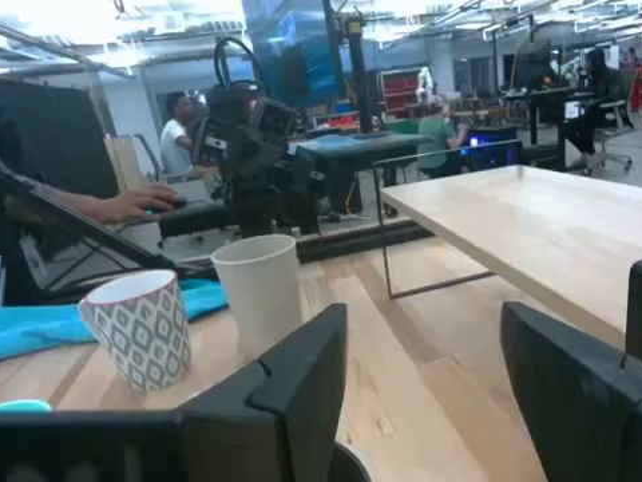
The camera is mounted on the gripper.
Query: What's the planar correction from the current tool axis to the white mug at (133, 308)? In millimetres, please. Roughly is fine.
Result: 248 mm left, then 146 mm down
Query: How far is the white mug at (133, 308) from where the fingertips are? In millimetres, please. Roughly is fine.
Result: ~391 mm
